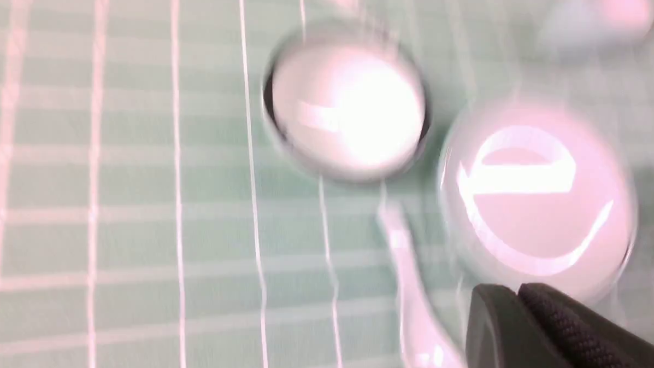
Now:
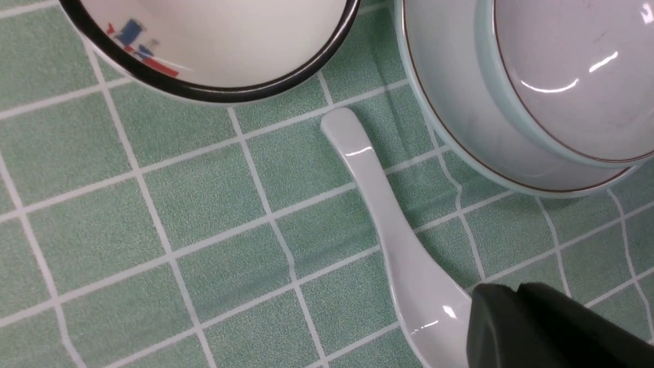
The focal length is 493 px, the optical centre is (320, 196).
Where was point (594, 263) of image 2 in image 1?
hidden
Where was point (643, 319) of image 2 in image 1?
out of view
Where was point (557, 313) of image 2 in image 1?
on the gripper
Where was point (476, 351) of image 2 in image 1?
on the gripper
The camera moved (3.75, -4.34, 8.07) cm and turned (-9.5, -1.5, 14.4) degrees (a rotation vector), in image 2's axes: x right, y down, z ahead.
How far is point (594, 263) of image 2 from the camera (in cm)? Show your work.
In image 1: hidden, so can't triangulate
Depth ≈ 28.9 cm
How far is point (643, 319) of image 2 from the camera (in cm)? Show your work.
In image 1: out of view, so can't triangulate
Depth ≈ 29.7 cm
